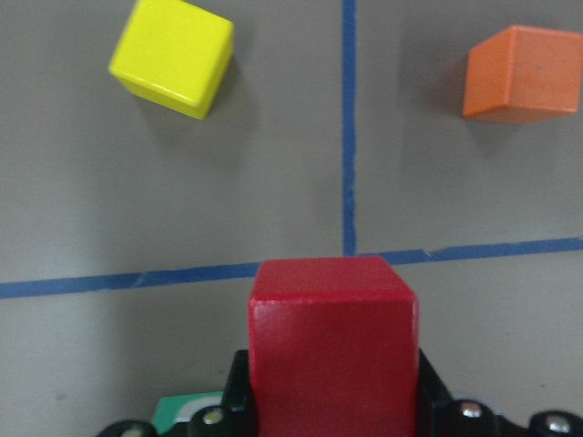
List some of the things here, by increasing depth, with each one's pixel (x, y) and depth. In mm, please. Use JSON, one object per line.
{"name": "yellow cube", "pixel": [175, 55], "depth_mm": 218}
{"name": "orange cube", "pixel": [520, 74], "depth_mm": 248}

